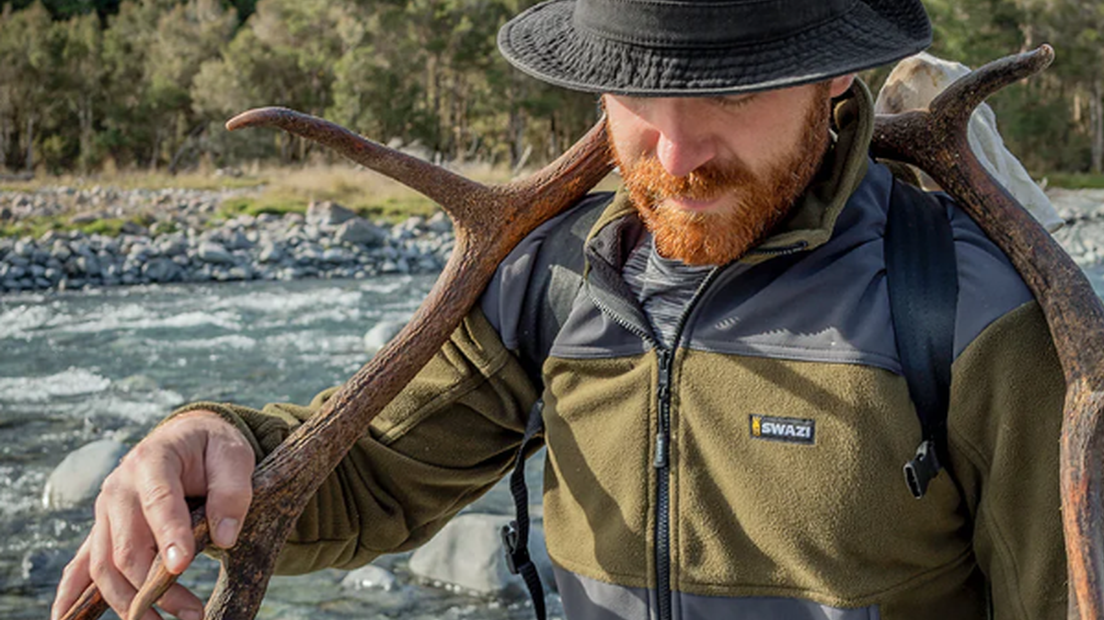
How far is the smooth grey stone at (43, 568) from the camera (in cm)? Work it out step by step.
Endpoints: (22, 559), (70, 559)
Actual span ≈ 21.3 cm
Apparent span = 70 - 22 = 48 px
Focal length ≈ 1420 px
Depth = focal length · actual span / apparent span = 1420 · 21.3 / 48 = 630.1 cm
